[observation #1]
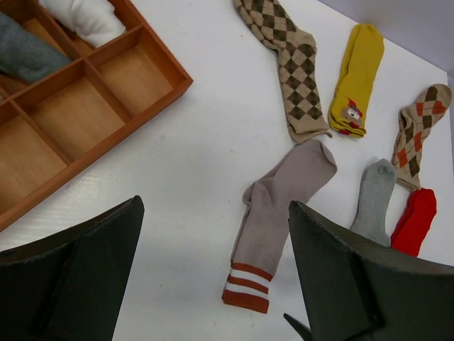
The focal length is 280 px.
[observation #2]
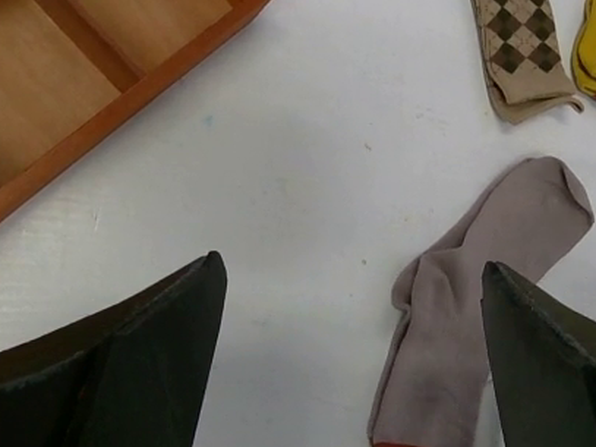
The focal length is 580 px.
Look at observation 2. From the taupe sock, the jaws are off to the left as seen in the photo.
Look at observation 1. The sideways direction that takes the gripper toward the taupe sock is right.
